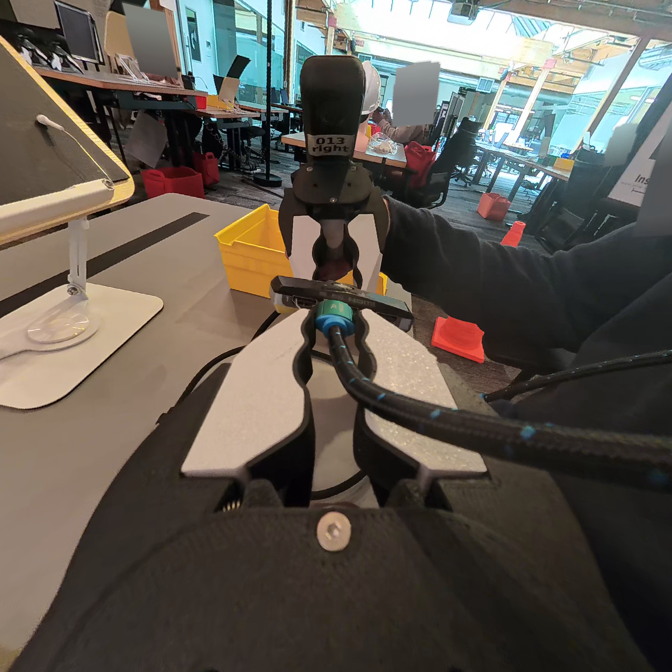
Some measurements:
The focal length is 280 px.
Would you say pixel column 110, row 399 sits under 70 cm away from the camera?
yes
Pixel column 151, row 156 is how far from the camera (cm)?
301.9 cm
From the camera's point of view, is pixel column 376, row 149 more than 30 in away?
yes
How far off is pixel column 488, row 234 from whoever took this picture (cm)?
360.2 cm
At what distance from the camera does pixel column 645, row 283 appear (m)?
0.292 m
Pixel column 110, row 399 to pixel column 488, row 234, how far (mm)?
4186 mm
